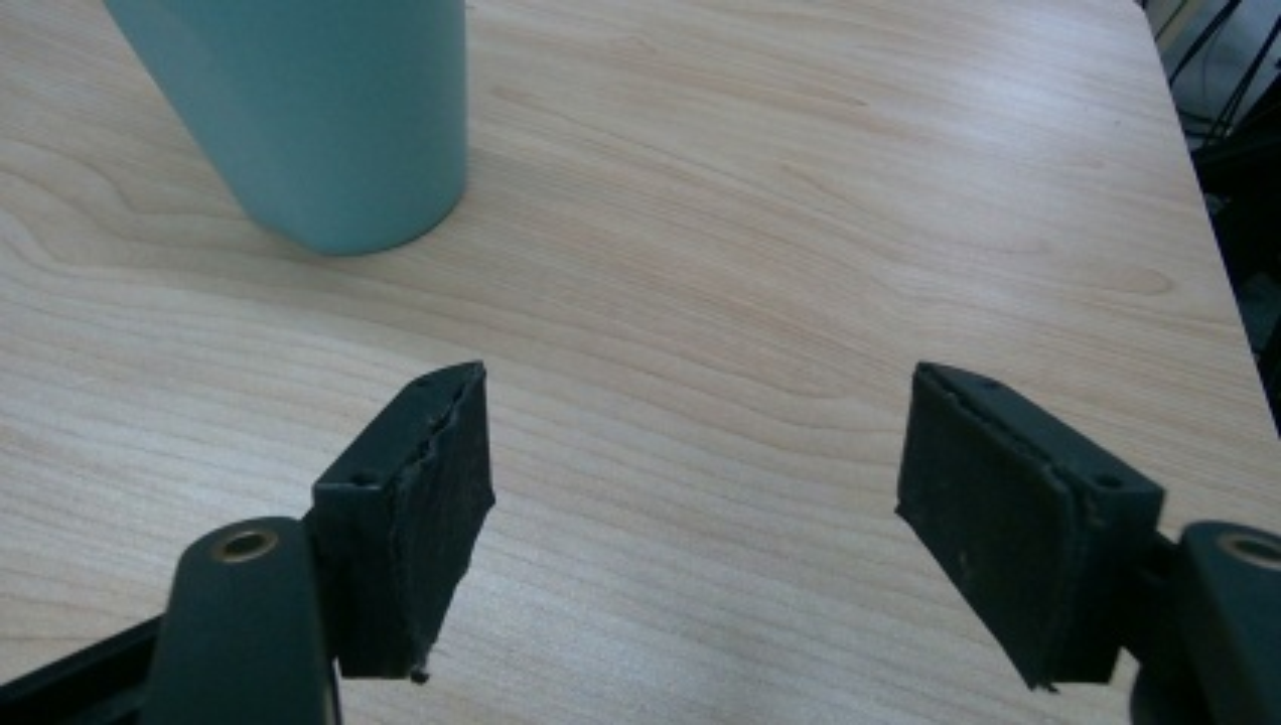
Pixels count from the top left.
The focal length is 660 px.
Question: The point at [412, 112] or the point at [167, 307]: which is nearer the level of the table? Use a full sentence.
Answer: The one that's lower is the point at [167, 307].

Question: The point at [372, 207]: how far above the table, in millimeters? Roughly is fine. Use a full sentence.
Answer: Measured up from the table, the point at [372, 207] is at 18 millimetres.

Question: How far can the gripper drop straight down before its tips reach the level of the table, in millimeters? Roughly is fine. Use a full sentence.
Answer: The tool tip's height over the table is 55 millimetres.

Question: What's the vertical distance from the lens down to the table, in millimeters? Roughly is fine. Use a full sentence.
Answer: The camera is 148 millimetres above the table.

